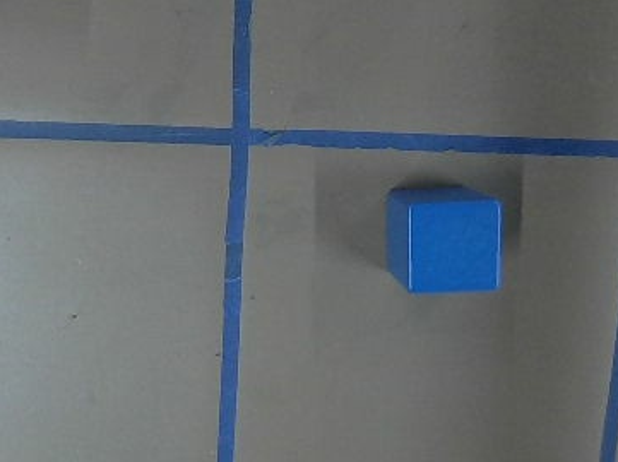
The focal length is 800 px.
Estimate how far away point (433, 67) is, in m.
0.448
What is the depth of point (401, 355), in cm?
47.5
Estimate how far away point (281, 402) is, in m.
0.478
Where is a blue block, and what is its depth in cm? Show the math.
Position in the image: (442, 230)
Edges: (387, 239), (500, 239)
Apparent size = 500 - 387 = 113 px
Real size ≈ 6.1 cm
Distance = focal length × real size / apparent size = 800 × 6.1 / 113 = 43.2 cm
